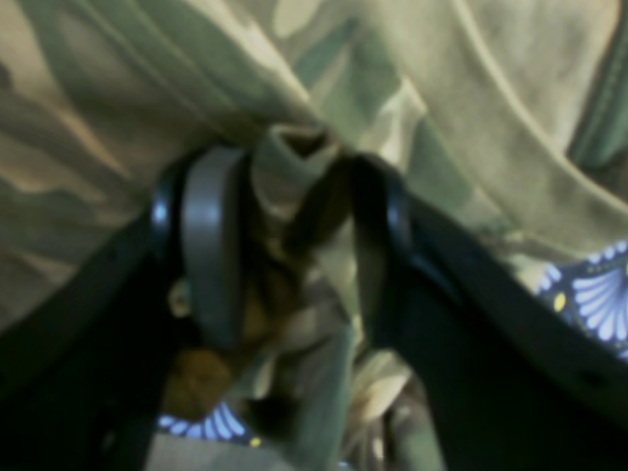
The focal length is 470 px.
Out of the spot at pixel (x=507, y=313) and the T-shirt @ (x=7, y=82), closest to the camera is the spot at pixel (x=507, y=313).
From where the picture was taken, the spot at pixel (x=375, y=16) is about 0.10 meters away.
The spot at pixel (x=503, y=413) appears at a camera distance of 0.07 meters.
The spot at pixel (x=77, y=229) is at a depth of 0.11 meters.
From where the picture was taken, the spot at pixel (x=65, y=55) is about 0.09 meters away.
